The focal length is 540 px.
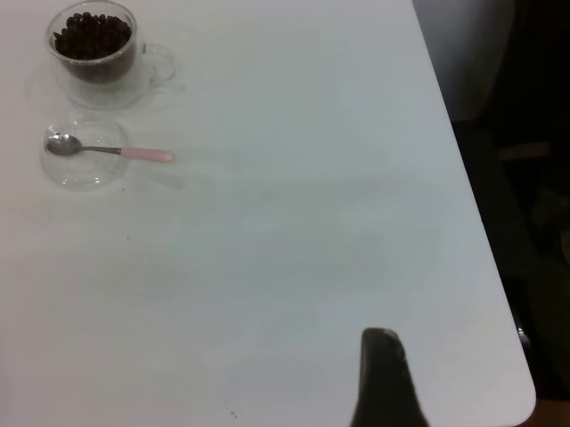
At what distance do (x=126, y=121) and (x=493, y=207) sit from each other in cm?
54.0

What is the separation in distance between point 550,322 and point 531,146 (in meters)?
0.300

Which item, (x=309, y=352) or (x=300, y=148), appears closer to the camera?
(x=309, y=352)

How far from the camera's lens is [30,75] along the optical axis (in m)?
0.595

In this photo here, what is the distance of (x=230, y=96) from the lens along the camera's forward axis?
592 millimetres

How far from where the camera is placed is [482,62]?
3.373 feet

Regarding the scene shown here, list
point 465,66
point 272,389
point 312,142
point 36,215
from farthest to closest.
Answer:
point 465,66 > point 312,142 > point 36,215 > point 272,389

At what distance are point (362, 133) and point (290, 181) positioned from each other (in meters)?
0.098

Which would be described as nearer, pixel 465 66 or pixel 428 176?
pixel 428 176

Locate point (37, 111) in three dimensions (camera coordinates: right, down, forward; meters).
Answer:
(-0.253, -0.113, 0.572)

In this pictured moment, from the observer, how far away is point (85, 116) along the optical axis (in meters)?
0.570

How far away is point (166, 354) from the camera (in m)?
0.456

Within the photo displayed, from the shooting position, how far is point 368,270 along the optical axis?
49.9 cm

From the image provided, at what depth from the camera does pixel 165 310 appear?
0.474m

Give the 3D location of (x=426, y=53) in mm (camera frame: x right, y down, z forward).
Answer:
(169, -192, 633)

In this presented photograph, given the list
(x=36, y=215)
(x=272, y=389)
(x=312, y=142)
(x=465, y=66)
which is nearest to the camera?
(x=272, y=389)

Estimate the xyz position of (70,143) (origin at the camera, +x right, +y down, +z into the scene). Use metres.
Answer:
(-0.212, -0.076, 0.552)

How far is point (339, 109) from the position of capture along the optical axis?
1.933 ft

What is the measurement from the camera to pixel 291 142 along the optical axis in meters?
0.566

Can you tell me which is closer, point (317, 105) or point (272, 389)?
point (272, 389)

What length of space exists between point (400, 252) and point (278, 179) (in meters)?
0.139

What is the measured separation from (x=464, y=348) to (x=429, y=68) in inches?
12.73

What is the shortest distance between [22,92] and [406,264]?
43.8 centimetres
